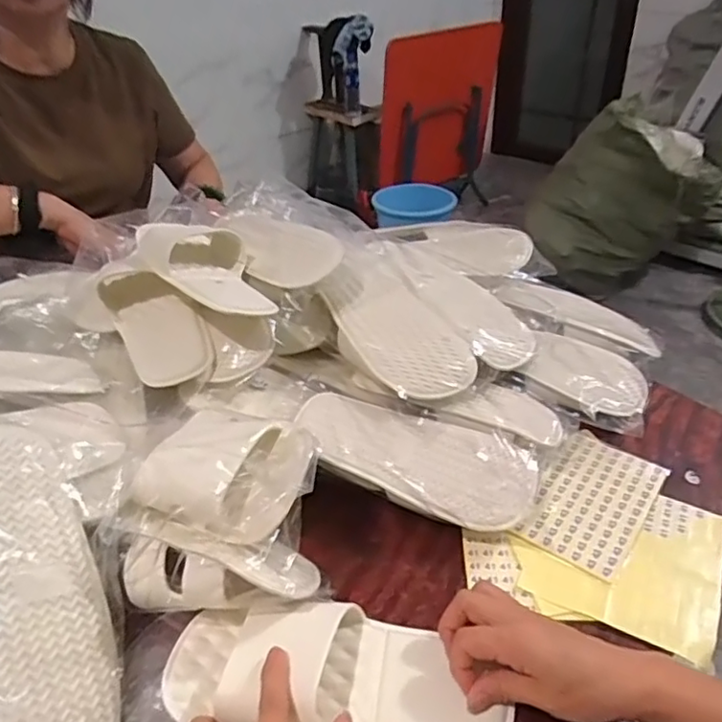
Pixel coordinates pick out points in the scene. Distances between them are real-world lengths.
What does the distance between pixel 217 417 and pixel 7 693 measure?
251 mm

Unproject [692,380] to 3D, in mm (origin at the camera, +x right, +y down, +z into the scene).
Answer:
(1050, 62, 1931)

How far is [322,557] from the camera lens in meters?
0.564

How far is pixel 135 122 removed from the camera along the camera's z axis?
1.089 meters

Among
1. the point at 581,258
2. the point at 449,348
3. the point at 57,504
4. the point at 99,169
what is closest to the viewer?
the point at 57,504

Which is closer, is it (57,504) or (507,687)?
(507,687)

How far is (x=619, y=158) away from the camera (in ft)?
6.741

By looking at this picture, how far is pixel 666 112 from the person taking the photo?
228.2 cm

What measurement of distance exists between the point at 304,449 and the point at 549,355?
13.95 inches

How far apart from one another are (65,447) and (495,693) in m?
0.392

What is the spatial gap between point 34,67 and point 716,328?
2.059 m

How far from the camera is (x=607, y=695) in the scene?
407mm

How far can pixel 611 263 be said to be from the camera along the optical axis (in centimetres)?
221.4

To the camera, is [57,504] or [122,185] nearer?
[57,504]

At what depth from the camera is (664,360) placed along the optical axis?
1967mm

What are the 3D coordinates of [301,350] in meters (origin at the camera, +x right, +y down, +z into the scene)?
(-0.071, -0.012, 0.724)

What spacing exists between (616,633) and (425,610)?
0.513 ft

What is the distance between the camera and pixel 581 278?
225.7 centimetres

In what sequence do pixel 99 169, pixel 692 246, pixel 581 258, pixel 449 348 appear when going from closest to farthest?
pixel 449 348 → pixel 99 169 → pixel 581 258 → pixel 692 246

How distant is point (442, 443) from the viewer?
606 millimetres

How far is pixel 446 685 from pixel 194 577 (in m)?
0.207

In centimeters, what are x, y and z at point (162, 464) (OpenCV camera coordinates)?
(-16.2, 8.5, 49.7)
